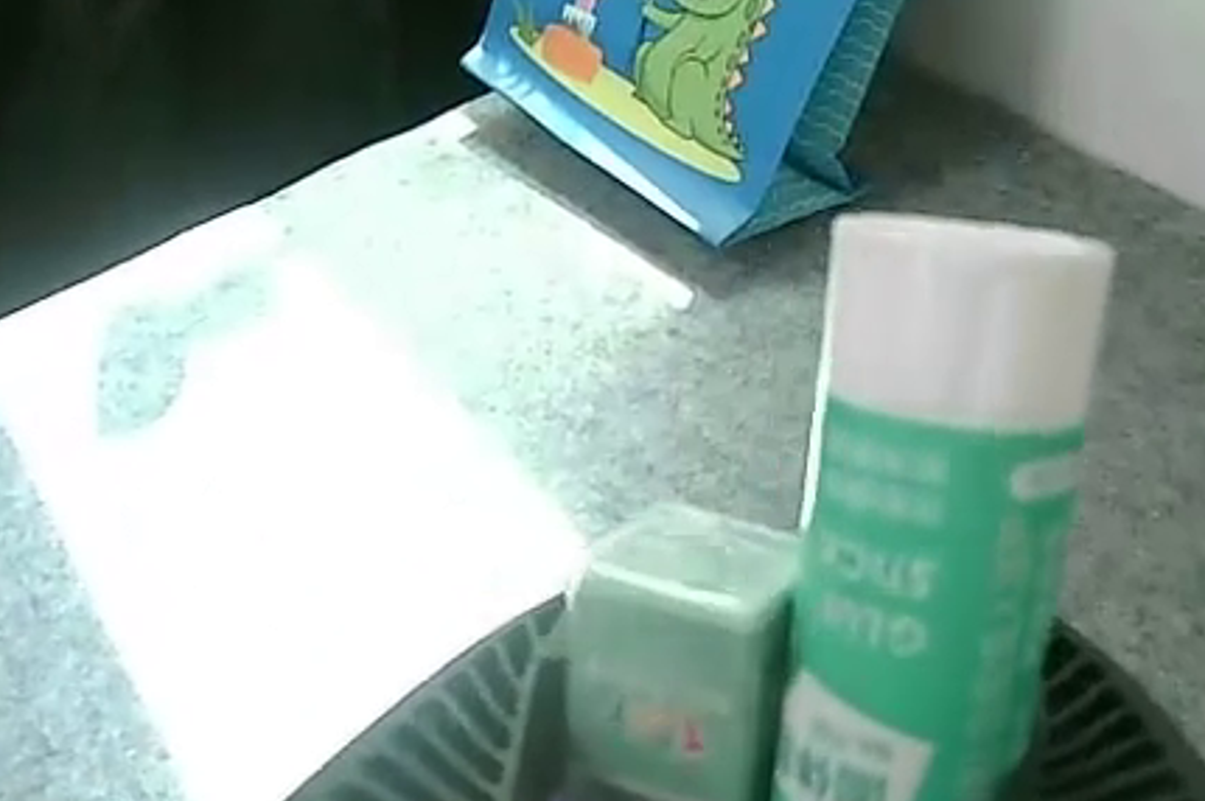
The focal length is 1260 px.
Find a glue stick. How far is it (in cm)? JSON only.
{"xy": [959, 320], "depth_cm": 8.7}
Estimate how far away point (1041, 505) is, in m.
0.09
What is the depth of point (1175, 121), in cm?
50.3
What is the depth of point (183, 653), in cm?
39.7
